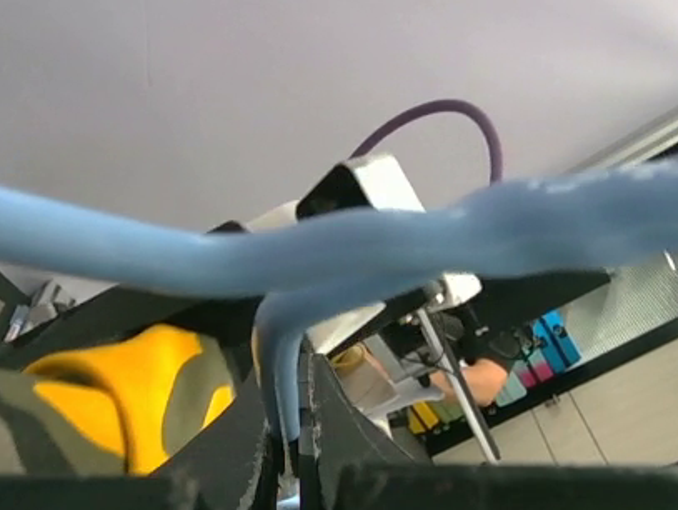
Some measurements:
how far apart the spot at (622, 374) and the spot at (632, 370)
I need it in meters.
=> 0.063 m.
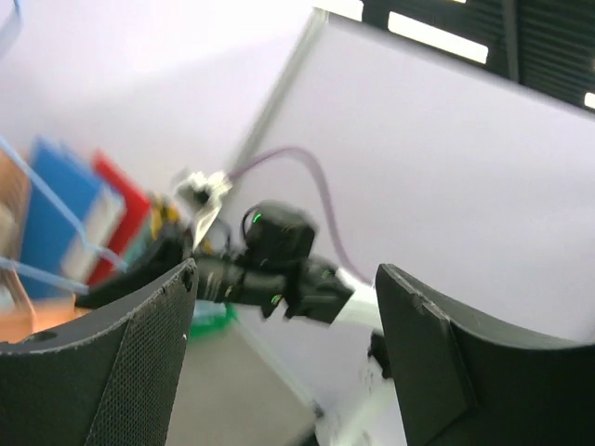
how far apart the spot at (45, 288) and the spot at (111, 150)
I need it in meters.
=> 0.353 m.
